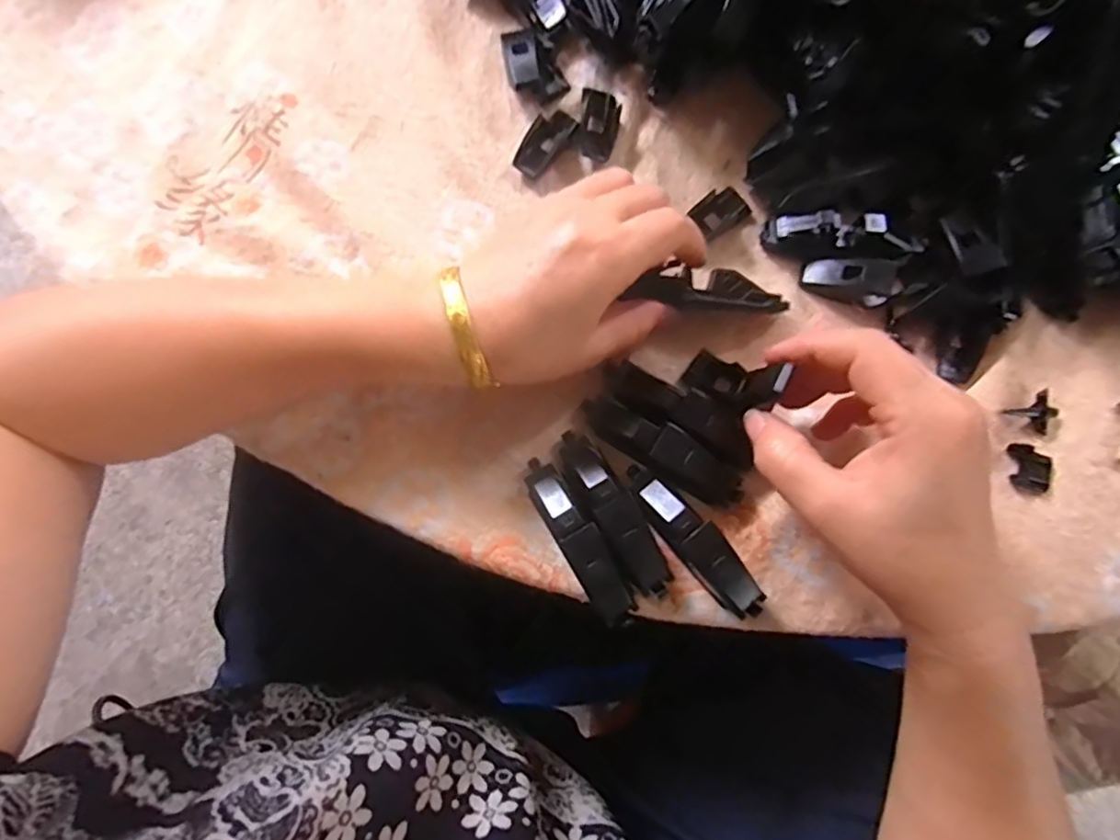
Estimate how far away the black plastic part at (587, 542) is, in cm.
26.6
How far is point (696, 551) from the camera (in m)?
0.256
